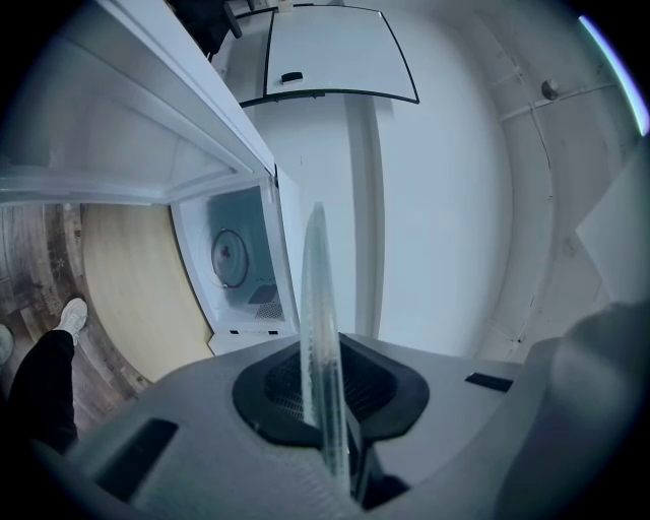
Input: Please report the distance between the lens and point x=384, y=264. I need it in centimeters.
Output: Approximately 95.0 centimeters
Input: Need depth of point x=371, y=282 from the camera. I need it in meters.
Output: Approximately 1.125 meters
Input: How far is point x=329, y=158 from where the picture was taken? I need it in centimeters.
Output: Approximately 89.8 centimeters
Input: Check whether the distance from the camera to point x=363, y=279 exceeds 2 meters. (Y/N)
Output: N
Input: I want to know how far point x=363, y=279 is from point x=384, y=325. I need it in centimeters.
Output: Approximately 39.6 centimeters
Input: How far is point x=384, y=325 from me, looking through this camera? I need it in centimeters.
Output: Approximately 107.4 centimeters
